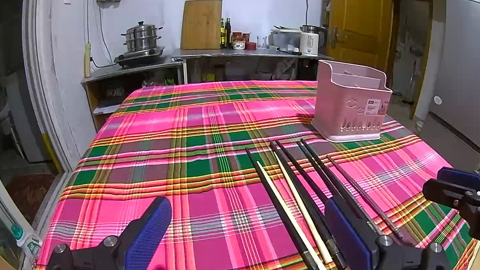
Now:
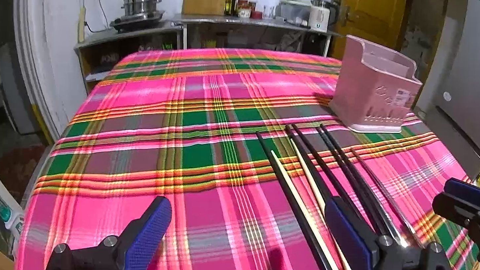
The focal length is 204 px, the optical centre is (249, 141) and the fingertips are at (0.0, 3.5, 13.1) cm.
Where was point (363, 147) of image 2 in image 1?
[338, 154]
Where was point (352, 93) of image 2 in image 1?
[328, 109]
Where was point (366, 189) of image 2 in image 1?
[339, 186]
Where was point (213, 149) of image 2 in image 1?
[210, 162]
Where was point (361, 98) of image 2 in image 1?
[335, 112]
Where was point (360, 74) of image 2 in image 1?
[332, 92]
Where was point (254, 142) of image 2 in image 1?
[243, 156]
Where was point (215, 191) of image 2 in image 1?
[212, 192]
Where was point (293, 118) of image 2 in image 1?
[277, 136]
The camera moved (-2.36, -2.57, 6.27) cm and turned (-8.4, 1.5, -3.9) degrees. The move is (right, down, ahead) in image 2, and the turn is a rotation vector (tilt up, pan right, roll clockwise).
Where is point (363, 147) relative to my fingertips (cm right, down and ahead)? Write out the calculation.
Same point in image 1: (338, 154)
Lens distortion: too large to triangulate
Depth ≈ 27.3 cm
Right of the camera ≈ 17.2 cm
Down from the camera ≈ 1.0 cm
From the fingertips = (right, down, depth) − fingertips = (17.2, 1.0, 27.3) − (0.0, 3.5, 13.1) = (17.2, -2.5, 14.2) cm
Between the fingers? no
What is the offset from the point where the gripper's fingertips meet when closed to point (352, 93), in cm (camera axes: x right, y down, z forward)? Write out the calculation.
Same point in image 1: (328, 109)
Lens distortion: too large to triangulate
Depth ≈ 30.0 cm
Right of the camera ≈ 17.1 cm
Down from the camera ≈ -7.9 cm
From the fingertips = (right, down, depth) − fingertips = (17.1, -7.9, 30.0) − (0.0, 3.5, 13.1) = (17.1, -11.4, 16.9) cm
Between the fingers? no
